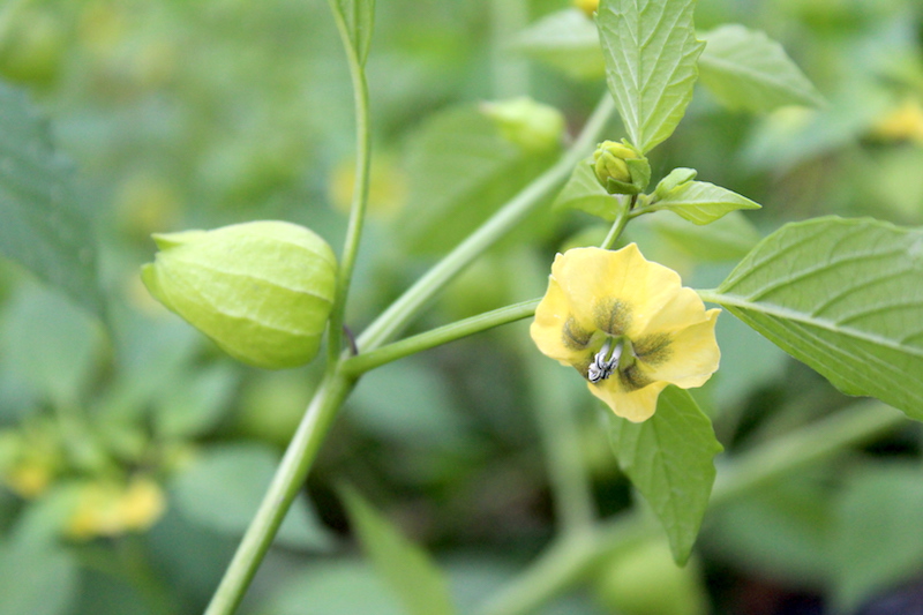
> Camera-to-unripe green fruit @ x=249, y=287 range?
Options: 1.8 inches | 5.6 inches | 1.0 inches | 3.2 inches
5.6 inches
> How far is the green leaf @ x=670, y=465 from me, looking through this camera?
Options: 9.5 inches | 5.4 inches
5.4 inches
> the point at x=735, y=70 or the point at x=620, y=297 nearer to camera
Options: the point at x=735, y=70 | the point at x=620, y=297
the point at x=620, y=297
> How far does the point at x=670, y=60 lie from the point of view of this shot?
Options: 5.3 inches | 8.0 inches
5.3 inches
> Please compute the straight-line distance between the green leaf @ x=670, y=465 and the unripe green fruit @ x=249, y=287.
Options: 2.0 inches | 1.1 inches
2.0 inches
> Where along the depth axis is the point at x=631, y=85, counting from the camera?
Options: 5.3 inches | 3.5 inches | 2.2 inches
5.3 inches
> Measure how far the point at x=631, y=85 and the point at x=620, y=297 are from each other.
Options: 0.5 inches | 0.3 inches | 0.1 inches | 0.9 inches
0.9 inches
